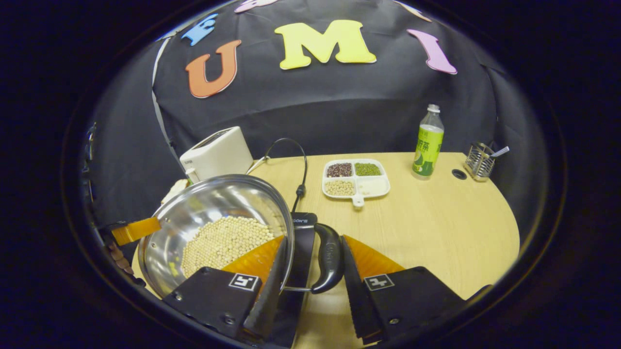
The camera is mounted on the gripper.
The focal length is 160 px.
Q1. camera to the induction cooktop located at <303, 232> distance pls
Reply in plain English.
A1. It's 209 millimeters away.

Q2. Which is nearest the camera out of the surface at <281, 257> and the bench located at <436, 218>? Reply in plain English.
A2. That's the surface at <281, 257>.

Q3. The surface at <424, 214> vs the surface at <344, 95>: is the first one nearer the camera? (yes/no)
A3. yes

